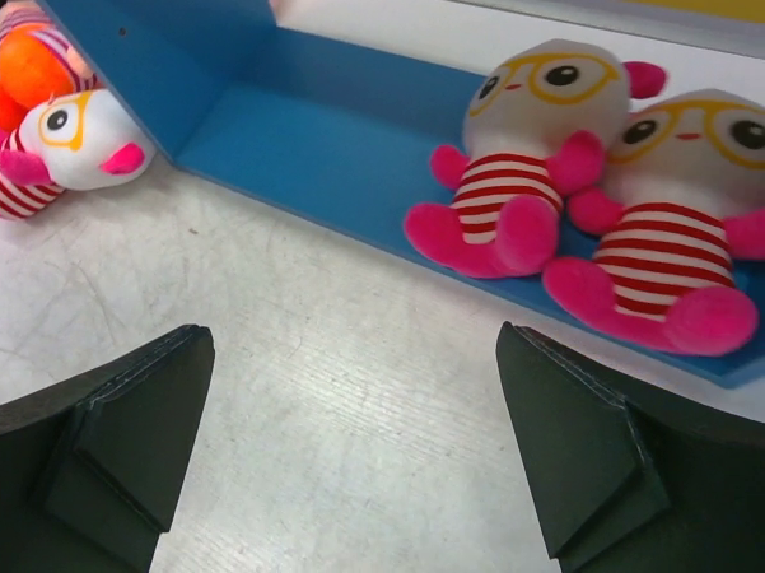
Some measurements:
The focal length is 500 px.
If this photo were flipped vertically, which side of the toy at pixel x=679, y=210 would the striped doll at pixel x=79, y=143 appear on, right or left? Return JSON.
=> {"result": "left"}
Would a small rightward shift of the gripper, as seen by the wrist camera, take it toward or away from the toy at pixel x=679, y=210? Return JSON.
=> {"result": "toward"}
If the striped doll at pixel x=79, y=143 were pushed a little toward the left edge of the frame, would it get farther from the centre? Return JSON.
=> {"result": "yes"}
